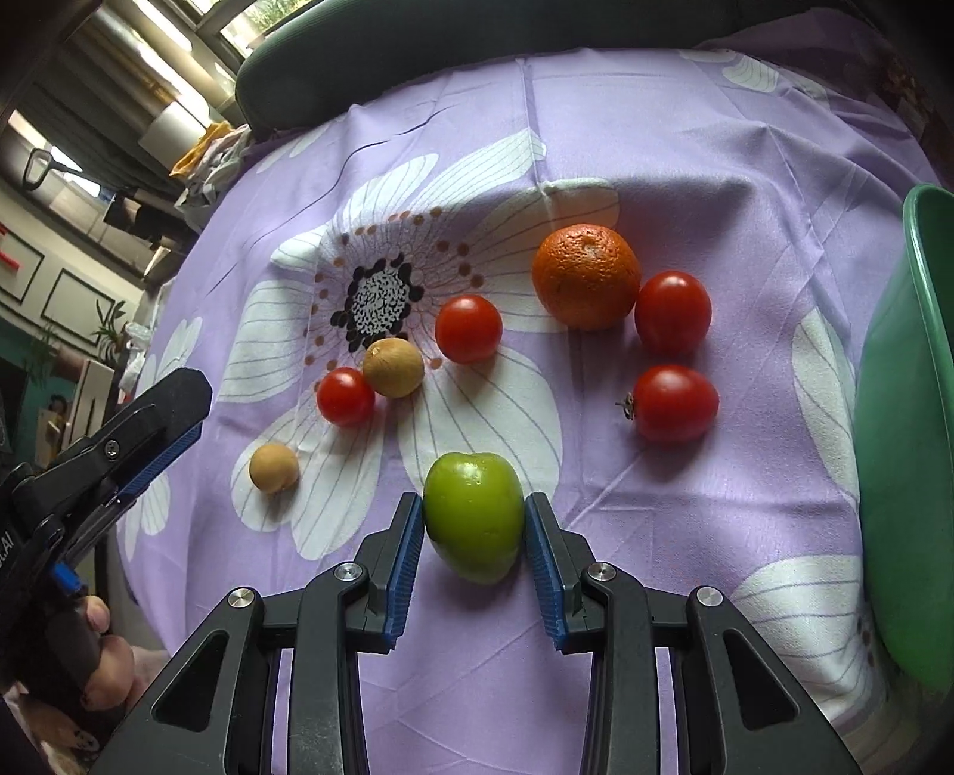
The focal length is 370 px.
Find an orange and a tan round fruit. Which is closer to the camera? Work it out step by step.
Orange: at (585, 276), depth ≈ 11.6 cm
Tan round fruit: at (393, 367), depth ≈ 14.8 cm
Comparison: 11.6 < 14.8
Answer: orange
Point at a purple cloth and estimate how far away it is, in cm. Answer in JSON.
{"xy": [715, 148], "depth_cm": 14.1}
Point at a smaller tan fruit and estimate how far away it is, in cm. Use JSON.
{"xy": [273, 467], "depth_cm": 15.5}
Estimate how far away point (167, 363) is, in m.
0.280
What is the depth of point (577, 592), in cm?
7.4
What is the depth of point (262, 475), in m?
0.153
